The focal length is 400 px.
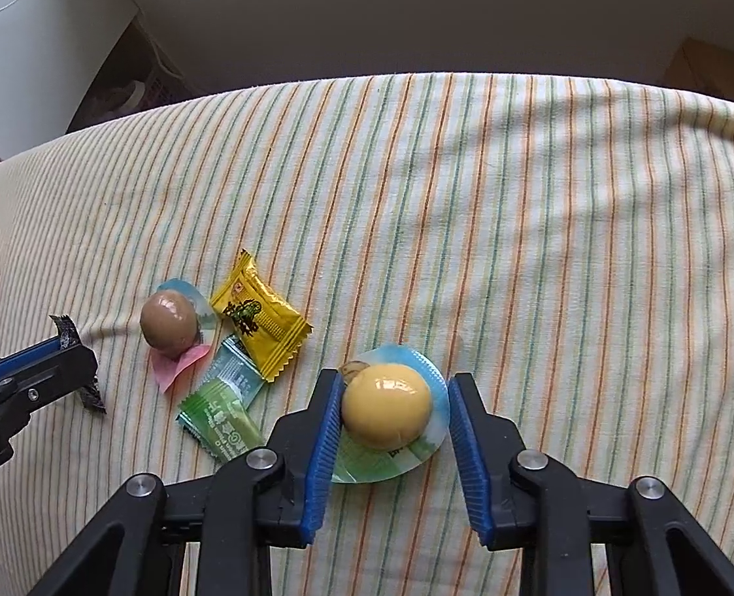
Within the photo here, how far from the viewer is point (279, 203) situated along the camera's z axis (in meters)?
0.168

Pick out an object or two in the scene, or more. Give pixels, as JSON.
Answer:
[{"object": "clear blue-green pack", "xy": [385, 414]}]

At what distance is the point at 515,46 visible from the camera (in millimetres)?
547

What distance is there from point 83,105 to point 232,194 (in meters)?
0.778

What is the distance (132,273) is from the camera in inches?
7.10

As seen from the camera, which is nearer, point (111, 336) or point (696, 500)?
point (696, 500)

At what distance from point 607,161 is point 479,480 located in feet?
0.452

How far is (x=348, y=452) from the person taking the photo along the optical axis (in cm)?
12.0

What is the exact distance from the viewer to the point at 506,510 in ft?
0.214

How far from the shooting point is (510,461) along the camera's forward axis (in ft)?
0.246

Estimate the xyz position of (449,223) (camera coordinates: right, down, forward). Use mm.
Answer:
(31, -28, 149)

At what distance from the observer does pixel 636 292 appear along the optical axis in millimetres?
125

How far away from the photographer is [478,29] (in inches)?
20.82

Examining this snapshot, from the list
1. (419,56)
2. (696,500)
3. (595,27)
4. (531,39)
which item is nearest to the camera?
(696,500)

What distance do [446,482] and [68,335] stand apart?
184 millimetres

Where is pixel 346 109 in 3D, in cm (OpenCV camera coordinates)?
(-1.0, -8.7, 17.3)

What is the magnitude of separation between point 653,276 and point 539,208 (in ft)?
0.172

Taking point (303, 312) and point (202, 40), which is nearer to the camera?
point (303, 312)
